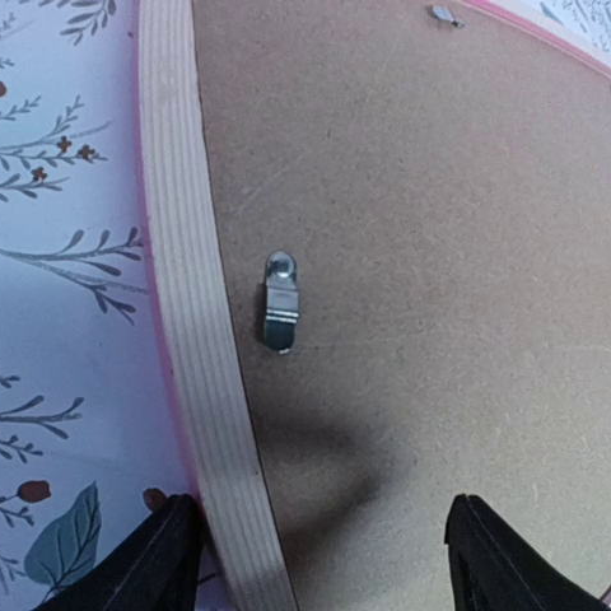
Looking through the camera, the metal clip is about 11 centimetres away.
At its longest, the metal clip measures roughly 3 centimetres.
